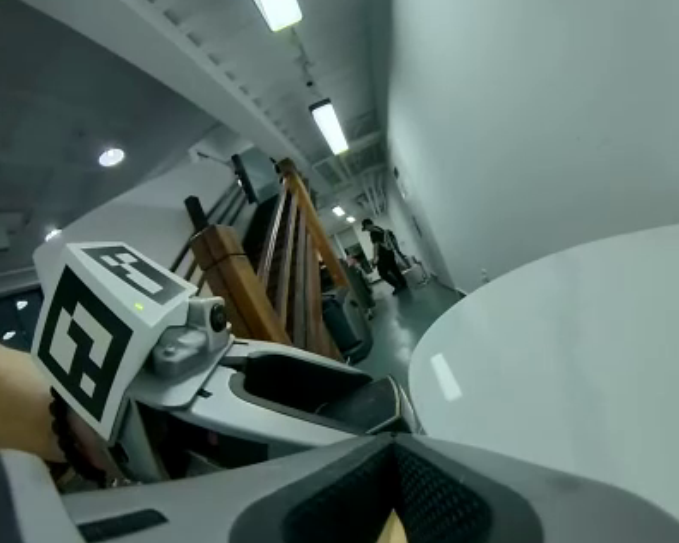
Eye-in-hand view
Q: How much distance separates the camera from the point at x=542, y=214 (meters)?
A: 0.804 m.
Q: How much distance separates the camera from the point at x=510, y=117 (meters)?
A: 0.755 m.
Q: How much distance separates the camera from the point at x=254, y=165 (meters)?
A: 6.029 m.
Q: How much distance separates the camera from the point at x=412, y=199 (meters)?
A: 3.460 m.
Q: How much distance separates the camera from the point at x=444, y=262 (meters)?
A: 3.153 m.
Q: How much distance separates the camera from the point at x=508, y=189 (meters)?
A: 0.993 m.
